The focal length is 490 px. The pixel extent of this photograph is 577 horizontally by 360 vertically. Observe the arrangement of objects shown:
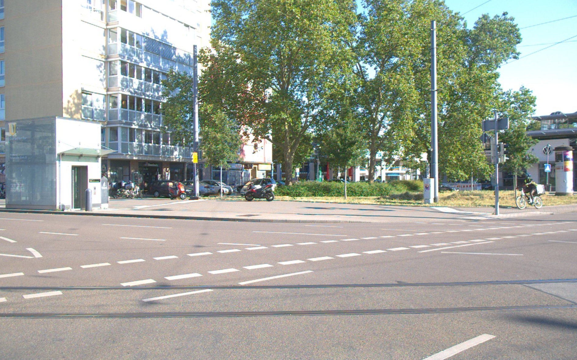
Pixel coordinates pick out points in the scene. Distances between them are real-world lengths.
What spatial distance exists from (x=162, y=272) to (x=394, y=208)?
17605mm

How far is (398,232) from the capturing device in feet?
44.3

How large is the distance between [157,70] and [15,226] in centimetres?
3294

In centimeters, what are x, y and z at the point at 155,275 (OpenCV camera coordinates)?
(-212, 145, 791)

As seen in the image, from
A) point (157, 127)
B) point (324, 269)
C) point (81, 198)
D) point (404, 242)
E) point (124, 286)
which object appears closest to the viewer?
point (124, 286)

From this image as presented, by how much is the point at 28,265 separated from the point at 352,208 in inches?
682

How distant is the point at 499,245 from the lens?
35.0 ft

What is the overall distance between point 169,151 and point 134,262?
40.5 meters

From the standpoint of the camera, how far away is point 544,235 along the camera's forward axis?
1257 centimetres

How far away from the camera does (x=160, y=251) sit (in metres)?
10.2

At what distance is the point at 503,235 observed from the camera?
41.5 feet

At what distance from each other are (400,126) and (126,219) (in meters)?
26.4

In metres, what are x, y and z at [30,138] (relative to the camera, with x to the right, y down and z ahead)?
(-12.40, -1.93, 23.85)

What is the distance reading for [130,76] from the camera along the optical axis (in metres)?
45.7

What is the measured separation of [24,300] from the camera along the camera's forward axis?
6.48 metres

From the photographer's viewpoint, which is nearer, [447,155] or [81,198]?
[81,198]

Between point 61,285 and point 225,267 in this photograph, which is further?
point 225,267

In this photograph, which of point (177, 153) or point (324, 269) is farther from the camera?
point (177, 153)

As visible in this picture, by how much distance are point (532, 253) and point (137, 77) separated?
137ft

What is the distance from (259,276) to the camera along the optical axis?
7763 millimetres

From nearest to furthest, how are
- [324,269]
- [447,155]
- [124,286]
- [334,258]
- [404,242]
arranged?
[124,286]
[324,269]
[334,258]
[404,242]
[447,155]

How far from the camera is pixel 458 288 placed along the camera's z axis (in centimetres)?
688

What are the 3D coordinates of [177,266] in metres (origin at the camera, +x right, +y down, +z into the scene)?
(-1.94, 1.44, 8.65)
